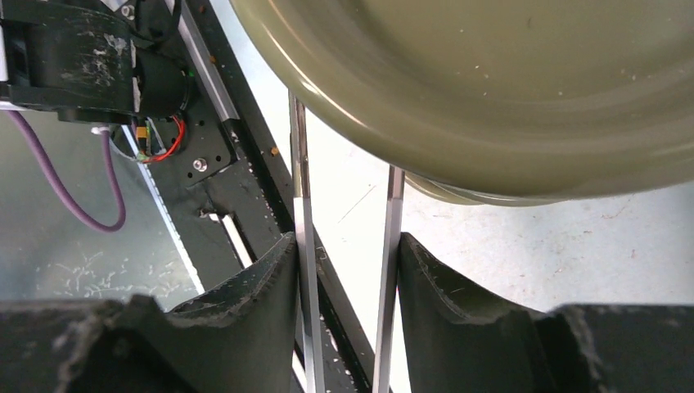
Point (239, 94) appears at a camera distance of 14.1 inches.
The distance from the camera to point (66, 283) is 17.8 inches.
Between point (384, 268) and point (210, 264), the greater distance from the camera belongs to point (210, 264).
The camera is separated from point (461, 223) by 12.3 inches.
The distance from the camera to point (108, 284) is 17.0 inches.
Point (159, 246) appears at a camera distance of 15.8 inches.
